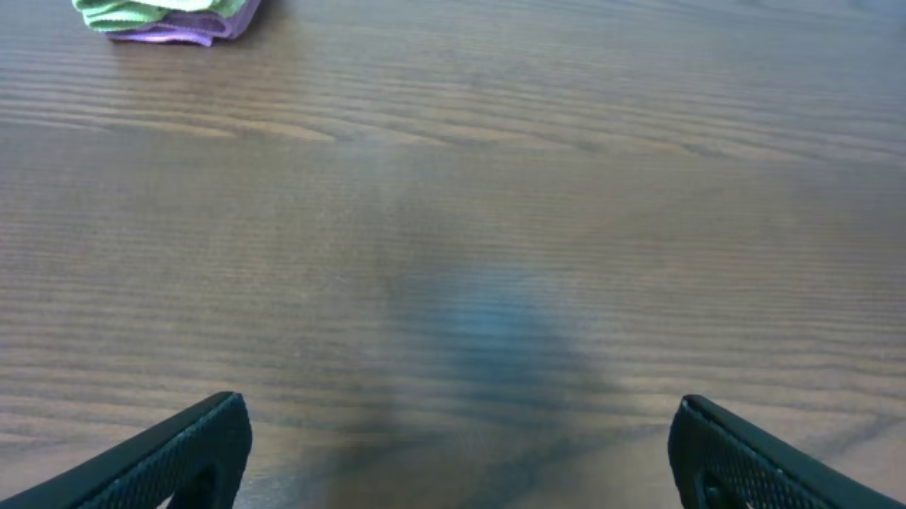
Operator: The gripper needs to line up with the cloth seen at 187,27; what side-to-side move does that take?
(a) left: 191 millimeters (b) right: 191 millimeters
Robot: (a) left: 191 millimeters
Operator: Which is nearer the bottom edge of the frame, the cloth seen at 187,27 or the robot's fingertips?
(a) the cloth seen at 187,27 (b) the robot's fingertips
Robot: (b) the robot's fingertips
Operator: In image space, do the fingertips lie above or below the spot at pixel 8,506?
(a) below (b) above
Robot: (b) above
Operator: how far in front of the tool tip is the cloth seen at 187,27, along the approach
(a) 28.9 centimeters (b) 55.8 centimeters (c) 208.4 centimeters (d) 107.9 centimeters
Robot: (a) 28.9 centimeters
